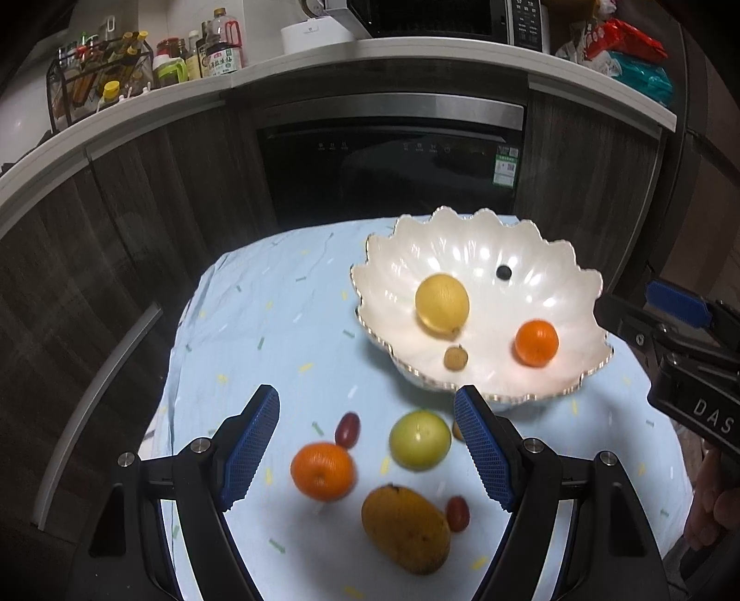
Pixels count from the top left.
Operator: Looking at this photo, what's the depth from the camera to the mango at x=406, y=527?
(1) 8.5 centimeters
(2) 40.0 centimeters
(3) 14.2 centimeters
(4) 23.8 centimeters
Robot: 3
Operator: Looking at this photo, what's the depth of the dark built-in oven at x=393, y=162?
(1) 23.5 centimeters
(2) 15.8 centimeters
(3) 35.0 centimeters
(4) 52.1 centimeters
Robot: 4
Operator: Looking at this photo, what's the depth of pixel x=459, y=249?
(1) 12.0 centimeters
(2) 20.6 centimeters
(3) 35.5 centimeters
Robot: 3
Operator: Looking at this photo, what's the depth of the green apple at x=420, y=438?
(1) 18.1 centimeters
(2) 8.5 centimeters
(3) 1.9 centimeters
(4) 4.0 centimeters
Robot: 1
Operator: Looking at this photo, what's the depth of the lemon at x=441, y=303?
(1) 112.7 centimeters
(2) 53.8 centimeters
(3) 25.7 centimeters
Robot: 3
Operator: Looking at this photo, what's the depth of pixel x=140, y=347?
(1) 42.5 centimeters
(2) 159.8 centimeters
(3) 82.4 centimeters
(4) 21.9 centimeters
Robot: 1
